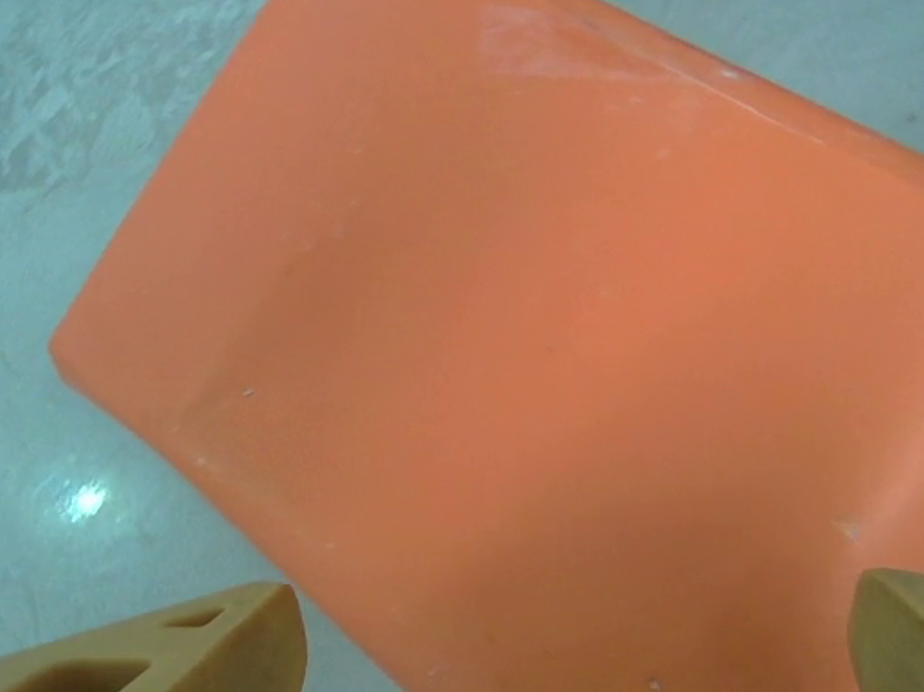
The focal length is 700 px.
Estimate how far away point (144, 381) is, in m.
0.173
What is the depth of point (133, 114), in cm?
28.4
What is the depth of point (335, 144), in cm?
16.9
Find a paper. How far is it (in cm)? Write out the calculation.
Location: (536, 390)
Edge pixels: (399, 682), (787, 91)
Apparent size = √((787 - 399)² + (682 - 91)²) = 707 px
True size ≈ 14.6 cm
Distance = focal length × true size / apparent size = 700 × 14.6 / 707 = 14.5 cm
